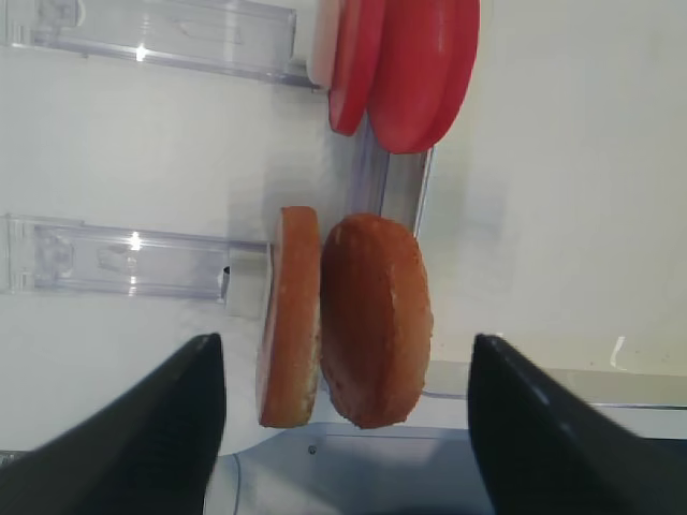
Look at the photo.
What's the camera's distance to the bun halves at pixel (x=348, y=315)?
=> ~0.236 metres
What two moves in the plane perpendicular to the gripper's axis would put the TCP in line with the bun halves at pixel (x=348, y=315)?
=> right: 0.002 metres / down: 0.050 metres
